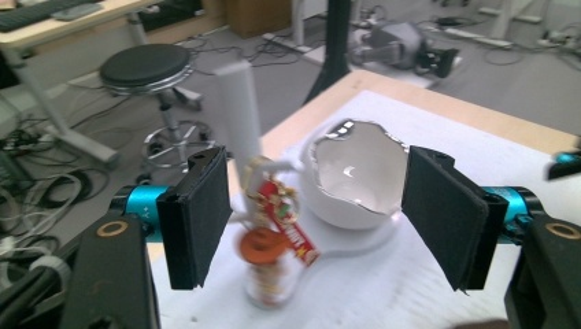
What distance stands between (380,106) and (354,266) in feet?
1.150

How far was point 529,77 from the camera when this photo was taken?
73.67 inches

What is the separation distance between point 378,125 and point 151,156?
1.148 metres

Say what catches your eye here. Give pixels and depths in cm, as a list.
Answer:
- black stool (145, 65): 100.6 cm
- keys (295, 237): 24.0 cm

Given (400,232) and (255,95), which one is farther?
(255,95)

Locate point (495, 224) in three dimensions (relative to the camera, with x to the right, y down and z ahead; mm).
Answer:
(49, 14, 71)

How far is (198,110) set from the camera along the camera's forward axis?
1.691m

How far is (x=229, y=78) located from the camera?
0.158 m

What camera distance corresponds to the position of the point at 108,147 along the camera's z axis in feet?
4.881

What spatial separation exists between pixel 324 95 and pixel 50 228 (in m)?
1.198

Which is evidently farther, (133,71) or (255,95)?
(255,95)

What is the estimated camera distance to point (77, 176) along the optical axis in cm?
134.0

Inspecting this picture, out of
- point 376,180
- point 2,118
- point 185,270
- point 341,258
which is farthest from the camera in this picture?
point 2,118

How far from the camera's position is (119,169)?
4.510 ft

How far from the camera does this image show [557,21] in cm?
229.1

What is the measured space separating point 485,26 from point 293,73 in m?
1.746

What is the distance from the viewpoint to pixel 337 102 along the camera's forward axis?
624 millimetres

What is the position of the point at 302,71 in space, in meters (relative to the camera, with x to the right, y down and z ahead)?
(0.076, -0.618, 1.985)
